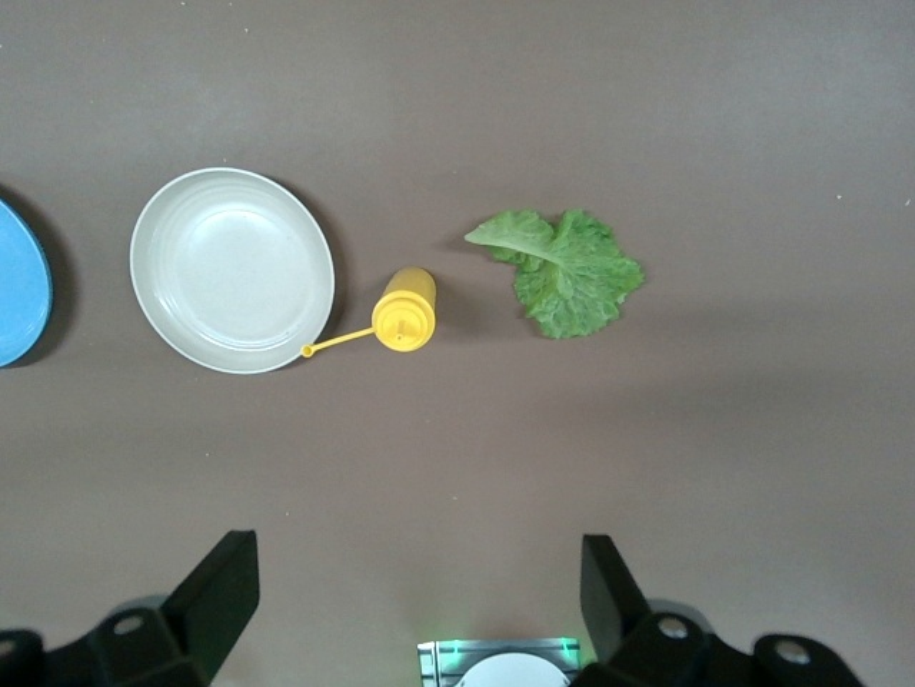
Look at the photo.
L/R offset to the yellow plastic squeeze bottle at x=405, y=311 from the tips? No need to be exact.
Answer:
3 centimetres left
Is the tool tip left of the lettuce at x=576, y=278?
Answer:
yep
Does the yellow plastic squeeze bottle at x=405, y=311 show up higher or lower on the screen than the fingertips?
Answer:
higher
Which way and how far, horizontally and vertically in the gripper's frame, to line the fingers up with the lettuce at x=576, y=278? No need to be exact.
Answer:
12 centimetres right; 8 centimetres up
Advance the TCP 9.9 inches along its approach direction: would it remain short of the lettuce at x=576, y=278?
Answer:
yep
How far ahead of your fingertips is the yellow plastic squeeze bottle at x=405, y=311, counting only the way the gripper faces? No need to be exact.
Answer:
25 centimetres
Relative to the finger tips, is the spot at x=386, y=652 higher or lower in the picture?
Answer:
lower
